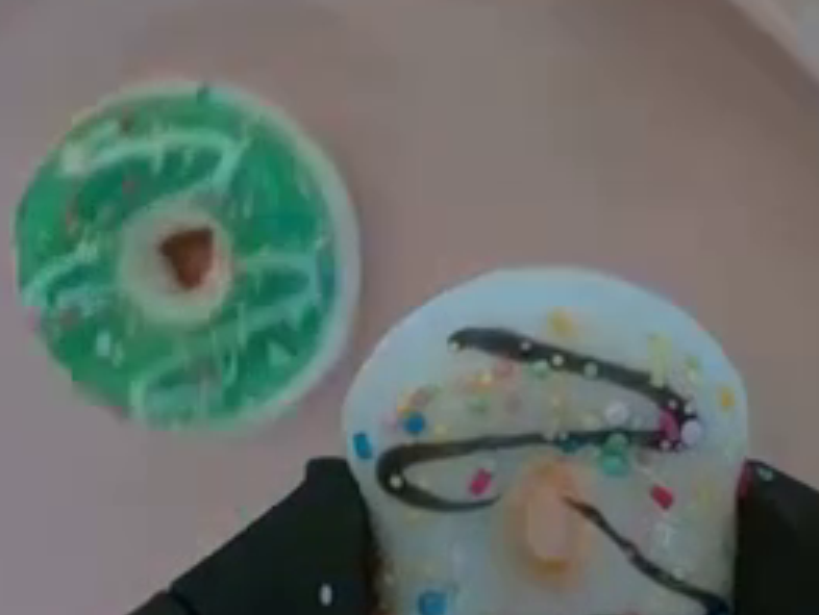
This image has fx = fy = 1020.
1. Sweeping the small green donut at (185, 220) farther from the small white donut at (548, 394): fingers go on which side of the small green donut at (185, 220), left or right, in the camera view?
right
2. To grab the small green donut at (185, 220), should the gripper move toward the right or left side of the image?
left
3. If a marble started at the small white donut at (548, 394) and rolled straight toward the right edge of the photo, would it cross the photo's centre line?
no
